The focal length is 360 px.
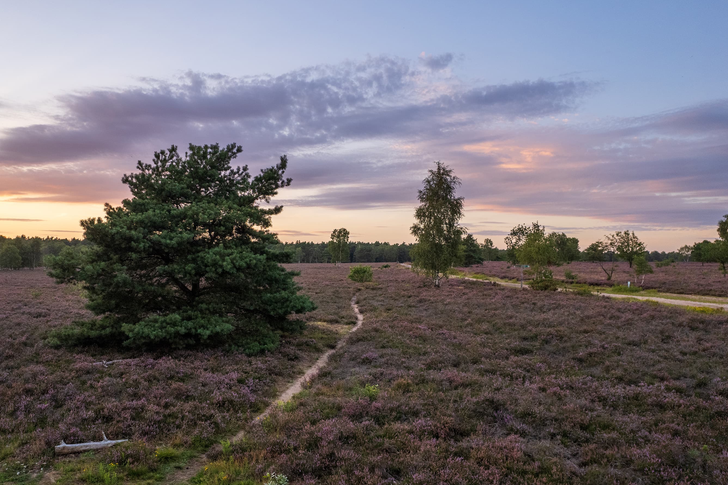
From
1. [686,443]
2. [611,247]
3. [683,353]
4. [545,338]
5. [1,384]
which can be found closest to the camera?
[686,443]

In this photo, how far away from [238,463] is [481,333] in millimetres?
16469

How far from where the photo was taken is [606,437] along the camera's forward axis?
8.66m

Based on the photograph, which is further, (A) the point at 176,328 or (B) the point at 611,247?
(B) the point at 611,247

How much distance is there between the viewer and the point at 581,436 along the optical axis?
8.87m

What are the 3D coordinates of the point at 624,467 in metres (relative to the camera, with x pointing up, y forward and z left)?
(-4.67, 7.51, -5.38)

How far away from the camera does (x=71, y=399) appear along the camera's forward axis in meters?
10.0

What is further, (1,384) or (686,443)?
(1,384)

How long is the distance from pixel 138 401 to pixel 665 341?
73.8 feet

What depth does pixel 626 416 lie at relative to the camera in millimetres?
10064

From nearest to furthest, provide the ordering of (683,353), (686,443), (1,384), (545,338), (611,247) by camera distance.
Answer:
(686,443), (1,384), (683,353), (545,338), (611,247)

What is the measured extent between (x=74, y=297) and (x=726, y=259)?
8534 cm

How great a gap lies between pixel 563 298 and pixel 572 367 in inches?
699

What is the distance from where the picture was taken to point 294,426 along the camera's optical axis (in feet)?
29.5

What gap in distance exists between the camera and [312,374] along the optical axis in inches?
560

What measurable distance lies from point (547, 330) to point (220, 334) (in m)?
16.8

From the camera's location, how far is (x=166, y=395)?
418 inches

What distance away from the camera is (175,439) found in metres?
8.50

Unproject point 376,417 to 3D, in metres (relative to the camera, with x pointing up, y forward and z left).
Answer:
(-4.81, 9.72, -0.34)

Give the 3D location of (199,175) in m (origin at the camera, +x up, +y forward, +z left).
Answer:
(3.12, 16.58, 7.72)

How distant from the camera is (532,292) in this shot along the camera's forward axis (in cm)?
3503

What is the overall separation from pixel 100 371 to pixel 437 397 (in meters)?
11.6

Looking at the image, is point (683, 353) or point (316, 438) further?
point (683, 353)
